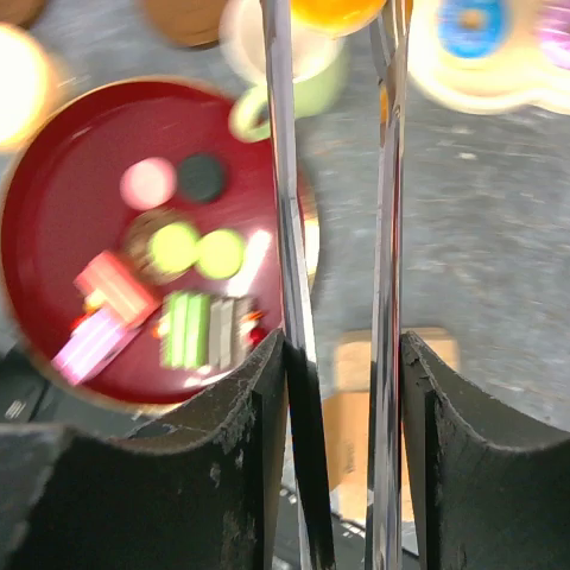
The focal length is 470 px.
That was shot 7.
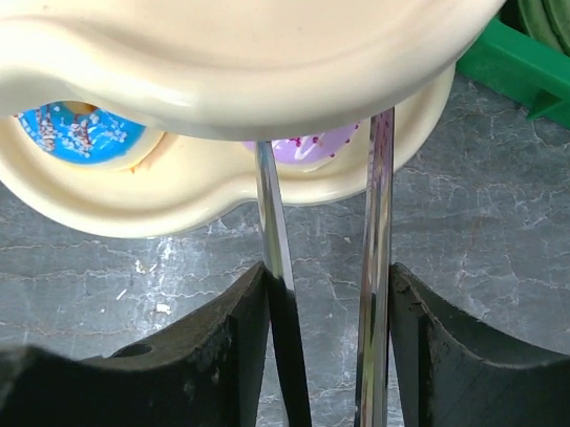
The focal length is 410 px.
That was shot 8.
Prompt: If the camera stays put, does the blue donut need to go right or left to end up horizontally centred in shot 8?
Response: Right.

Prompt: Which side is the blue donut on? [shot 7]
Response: Right.

